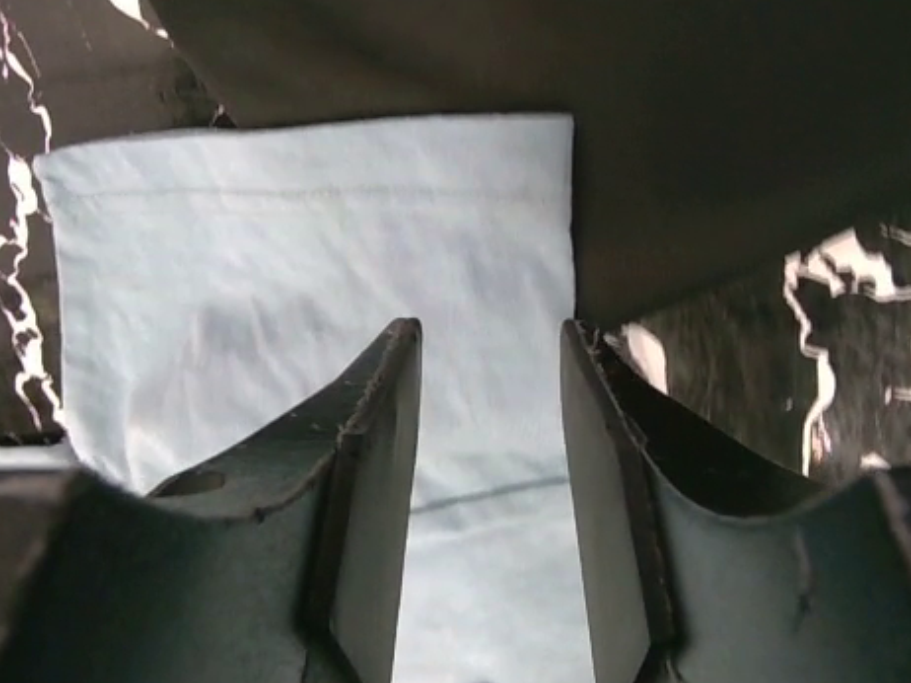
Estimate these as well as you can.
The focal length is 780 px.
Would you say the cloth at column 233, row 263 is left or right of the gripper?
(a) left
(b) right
a
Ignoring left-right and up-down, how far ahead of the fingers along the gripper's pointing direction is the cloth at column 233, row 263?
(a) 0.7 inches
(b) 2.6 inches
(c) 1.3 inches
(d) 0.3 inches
b
